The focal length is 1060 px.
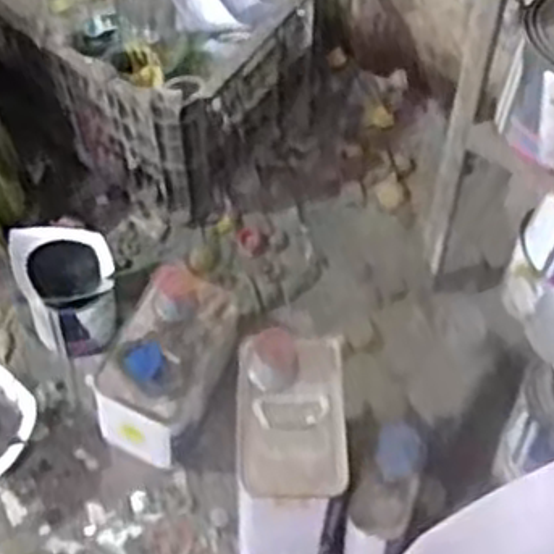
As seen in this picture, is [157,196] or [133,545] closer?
[133,545]

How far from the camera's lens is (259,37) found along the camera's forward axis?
4.383 feet

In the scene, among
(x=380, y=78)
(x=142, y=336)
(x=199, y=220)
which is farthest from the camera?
(x=380, y=78)

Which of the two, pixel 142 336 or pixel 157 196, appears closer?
pixel 142 336

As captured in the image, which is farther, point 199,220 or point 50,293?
point 199,220

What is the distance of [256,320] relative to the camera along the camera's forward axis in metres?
1.407

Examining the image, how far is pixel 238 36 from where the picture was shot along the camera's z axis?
1.390 m

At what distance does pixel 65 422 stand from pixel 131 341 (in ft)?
0.622

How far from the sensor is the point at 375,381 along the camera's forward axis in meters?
1.390

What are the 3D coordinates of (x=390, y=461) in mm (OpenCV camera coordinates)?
(117, 189, 1129)

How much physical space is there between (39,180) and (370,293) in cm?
49.5

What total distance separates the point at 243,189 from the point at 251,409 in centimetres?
48.0

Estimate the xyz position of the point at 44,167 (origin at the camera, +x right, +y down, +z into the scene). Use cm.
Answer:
(-33.5, -15.8, 151.1)

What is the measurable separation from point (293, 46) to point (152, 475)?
0.591m

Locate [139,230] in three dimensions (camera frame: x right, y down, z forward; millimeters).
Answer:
(-195, -67, 1501)

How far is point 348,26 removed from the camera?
1578mm

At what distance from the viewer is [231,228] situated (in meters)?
1.470

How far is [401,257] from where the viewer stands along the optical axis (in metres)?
1.509

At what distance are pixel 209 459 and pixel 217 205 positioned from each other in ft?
1.118

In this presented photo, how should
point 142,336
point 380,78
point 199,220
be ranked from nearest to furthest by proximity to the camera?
point 142,336, point 199,220, point 380,78

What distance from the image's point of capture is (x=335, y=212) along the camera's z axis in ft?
4.997

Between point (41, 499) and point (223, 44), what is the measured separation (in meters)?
0.621

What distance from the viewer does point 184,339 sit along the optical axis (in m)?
1.247
